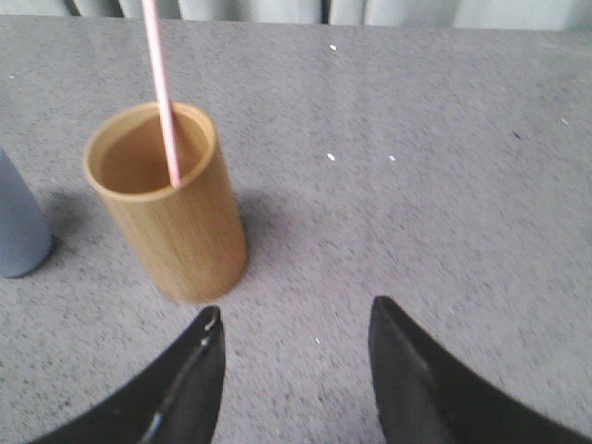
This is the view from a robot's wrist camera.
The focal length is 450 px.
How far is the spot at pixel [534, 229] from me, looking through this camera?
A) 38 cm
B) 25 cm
A
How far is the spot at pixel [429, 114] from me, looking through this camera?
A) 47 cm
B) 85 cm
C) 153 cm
A
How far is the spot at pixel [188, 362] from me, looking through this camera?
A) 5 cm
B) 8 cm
B
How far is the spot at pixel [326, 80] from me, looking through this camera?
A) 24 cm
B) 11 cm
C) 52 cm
C
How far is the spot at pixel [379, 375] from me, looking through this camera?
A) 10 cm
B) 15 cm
A
